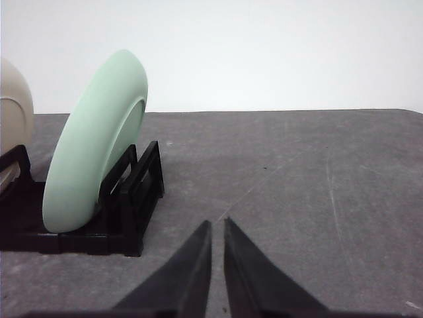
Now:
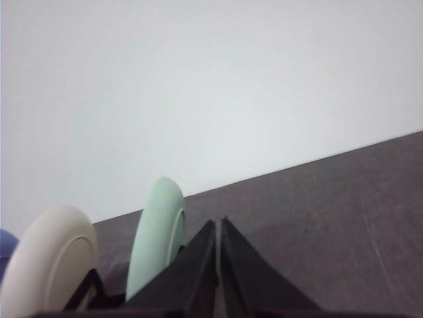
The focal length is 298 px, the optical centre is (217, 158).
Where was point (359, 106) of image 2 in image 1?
[352, 66]
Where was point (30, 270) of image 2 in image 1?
out of view
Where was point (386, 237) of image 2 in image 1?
[344, 189]
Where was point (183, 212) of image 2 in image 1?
[143, 104]
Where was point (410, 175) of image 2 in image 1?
[380, 143]
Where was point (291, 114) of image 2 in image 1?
[282, 53]
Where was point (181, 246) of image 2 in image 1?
[132, 145]
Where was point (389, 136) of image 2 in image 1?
[368, 106]
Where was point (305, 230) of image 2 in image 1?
[265, 167]
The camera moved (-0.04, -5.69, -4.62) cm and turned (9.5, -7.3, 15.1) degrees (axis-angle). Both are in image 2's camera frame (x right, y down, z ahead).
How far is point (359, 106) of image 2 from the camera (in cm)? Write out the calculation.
In image 1: (352, 66)
Lens distortion: small
Without the rotation = (352, 66) rotated by (-9.5, 7.3, -15.1) degrees = (369, 77)
Parallax in y = 77 − 106 = -29 px
Pixels from centre = 77 − 158 = -81 px
Depth = (focal length × move down − pixels from centre × move ahead) ÷ parallax = (298 × (-5.69) − (-81) × (-4.62)) ÷ (-29) = (-1695.62 − 374.22) ÷ (-29) = -2069.84 ÷ (-29) = 71.4 cm
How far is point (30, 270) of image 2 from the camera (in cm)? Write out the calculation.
In image 1: out of view, so can't triangulate
Depth ≈ 31.9 cm
